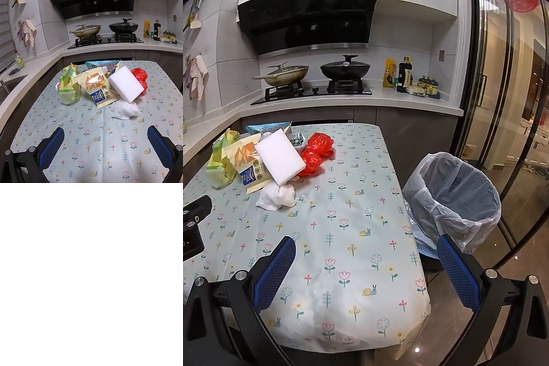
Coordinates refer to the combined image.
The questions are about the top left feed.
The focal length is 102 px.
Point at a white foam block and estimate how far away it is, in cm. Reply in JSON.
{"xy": [125, 84], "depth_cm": 29.8}
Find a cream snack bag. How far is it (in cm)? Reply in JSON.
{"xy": [100, 89], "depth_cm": 34.8}
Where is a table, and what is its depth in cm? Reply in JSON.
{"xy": [104, 155], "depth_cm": 22.0}
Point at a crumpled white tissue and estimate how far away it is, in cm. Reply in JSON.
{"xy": [125, 111], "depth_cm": 28.4}
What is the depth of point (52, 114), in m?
0.350
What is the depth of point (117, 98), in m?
0.353
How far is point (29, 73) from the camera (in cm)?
55.6
